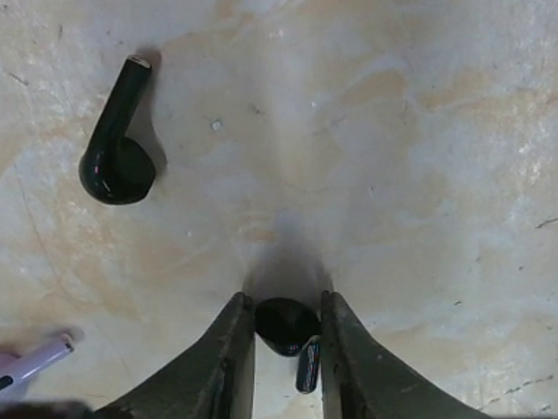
Distance of the spot at (258,272) from the lens? Report lengths in mm. Just the number.
=> 147
Can you tell if the spot at (18,237) is more than 76 mm away from the camera?
=> Yes
In the actual world, the spot at (258,272) is how far from the spot at (438,208)? Report lengths in mm. Just the number.
=> 48
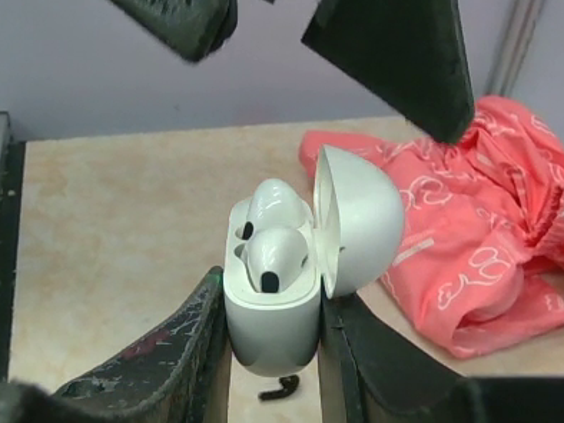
Distance of the spot at (110,99) from the lens? Report lengths in mm. Just the number.
=> 740
Can you tell if the spot at (39,325) is more than 840 mm away from the camera?
=> No
In the actual world, the spot at (328,35) is how far from the spot at (110,99)? Report lengths in mm. Just the number.
=> 604
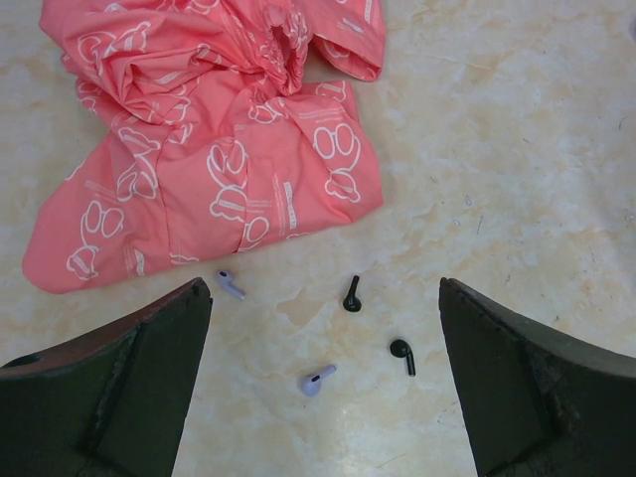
Distance of the spot at (98,49) from the lens? Report lengths in mm. Just the number.
=> 284
Can you tell if the spot at (469,205) is more than 580 mm away from the camera?
=> No
In the actual world, the spot at (493,103) is how far from the spot at (286,134)? Report lengths in mm. Just the number.
=> 230
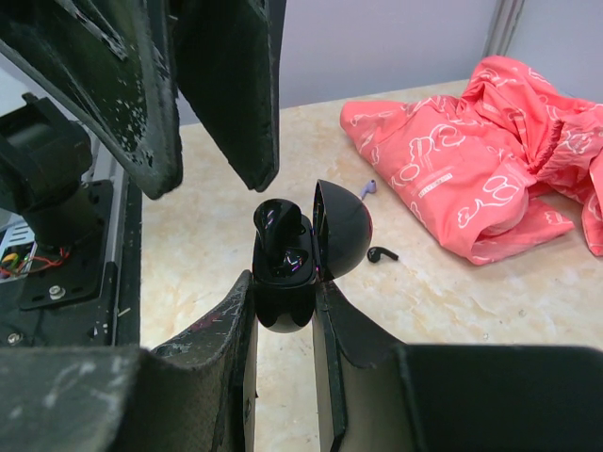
Distance of the spot at (435,88) from the lens? Report lengths in mm. Just the number.
=> 695
Can you tell if the spot at (404,294) is more than 200 mm away from the camera?
=> Yes
In the actual world, the spot at (365,340) is how far from the spot at (404,294)? Report lengths in mm. Just the number.
=> 290
